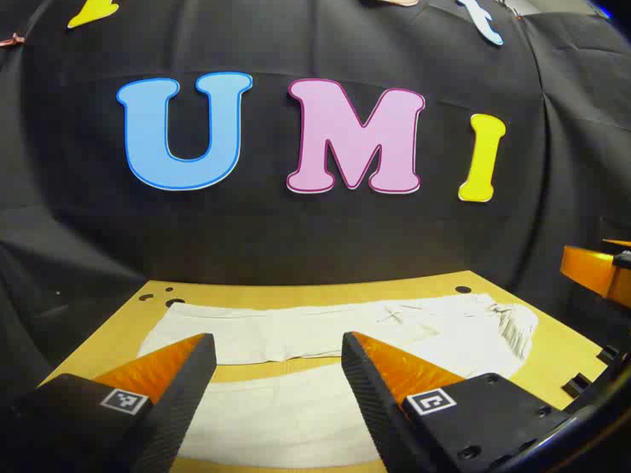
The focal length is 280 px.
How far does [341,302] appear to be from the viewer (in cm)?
68.4

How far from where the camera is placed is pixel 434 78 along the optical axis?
0.528 meters

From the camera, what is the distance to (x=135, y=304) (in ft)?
1.858

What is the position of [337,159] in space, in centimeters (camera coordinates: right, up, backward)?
(5.2, 19.5, -59.1)

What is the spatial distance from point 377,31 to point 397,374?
2.371ft

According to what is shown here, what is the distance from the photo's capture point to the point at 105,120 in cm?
44.9

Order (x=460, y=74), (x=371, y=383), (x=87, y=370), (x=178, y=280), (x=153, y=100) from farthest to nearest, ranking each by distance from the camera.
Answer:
(x=178, y=280), (x=460, y=74), (x=153, y=100), (x=87, y=370), (x=371, y=383)

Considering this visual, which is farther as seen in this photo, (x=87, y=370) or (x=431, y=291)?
(x=431, y=291)

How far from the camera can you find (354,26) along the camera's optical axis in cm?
45.2

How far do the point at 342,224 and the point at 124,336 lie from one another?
1.918 ft

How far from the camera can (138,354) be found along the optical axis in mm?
390

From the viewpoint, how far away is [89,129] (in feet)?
1.468

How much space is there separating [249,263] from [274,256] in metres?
0.073

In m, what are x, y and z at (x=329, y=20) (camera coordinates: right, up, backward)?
(0.056, 0.557, -0.440)

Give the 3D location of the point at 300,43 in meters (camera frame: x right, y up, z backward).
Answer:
(-0.016, 0.481, -0.458)

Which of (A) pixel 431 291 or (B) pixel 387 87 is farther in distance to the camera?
(A) pixel 431 291

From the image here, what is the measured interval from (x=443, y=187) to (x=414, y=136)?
0.176 meters

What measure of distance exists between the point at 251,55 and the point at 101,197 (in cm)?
54.2

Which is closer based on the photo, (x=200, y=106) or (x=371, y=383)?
(x=371, y=383)

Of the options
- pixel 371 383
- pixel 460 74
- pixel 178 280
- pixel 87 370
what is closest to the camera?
pixel 371 383

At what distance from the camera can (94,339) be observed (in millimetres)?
386

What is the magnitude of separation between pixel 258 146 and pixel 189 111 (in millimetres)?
182

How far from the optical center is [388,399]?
8.6 centimetres
